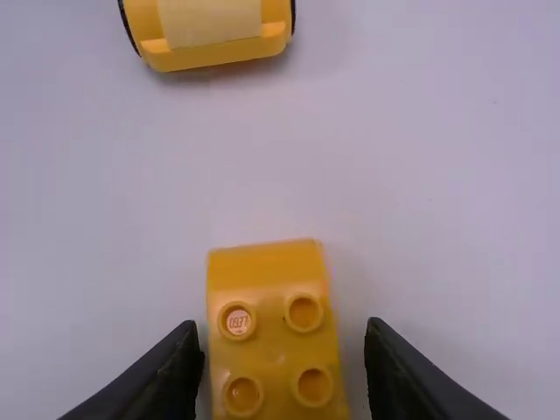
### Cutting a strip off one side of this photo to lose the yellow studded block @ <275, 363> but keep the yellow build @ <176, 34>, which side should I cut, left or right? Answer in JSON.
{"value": "right"}

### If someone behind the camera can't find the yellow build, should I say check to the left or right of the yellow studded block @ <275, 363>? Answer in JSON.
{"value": "left"}

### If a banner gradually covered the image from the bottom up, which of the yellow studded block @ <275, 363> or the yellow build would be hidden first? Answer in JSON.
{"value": "the yellow studded block"}

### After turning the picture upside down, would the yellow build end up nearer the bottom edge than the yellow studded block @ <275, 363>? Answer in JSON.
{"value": "yes"}

